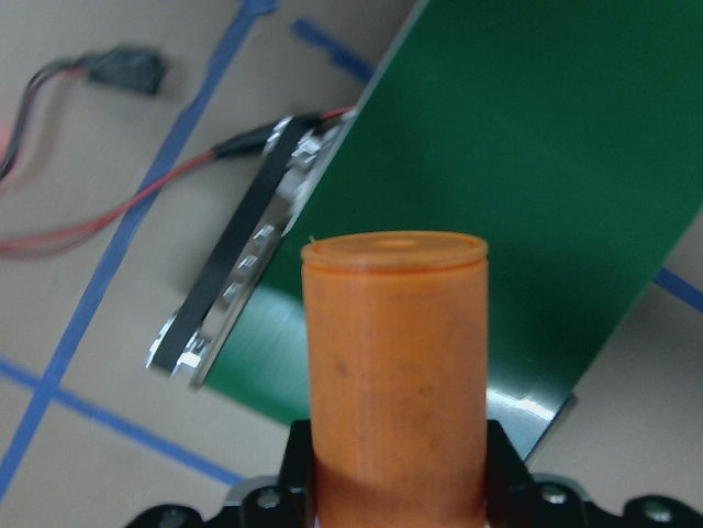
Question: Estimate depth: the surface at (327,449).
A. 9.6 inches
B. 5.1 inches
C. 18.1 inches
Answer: B. 5.1 inches

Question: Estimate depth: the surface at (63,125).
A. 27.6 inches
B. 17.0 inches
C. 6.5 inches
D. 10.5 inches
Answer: D. 10.5 inches

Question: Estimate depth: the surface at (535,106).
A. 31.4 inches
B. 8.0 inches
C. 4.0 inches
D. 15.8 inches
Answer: B. 8.0 inches

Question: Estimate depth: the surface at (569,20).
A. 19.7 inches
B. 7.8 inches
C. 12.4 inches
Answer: B. 7.8 inches

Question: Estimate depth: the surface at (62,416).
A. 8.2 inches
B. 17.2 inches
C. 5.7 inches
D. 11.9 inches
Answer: D. 11.9 inches

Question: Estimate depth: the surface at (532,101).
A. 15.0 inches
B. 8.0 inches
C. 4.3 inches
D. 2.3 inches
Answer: B. 8.0 inches

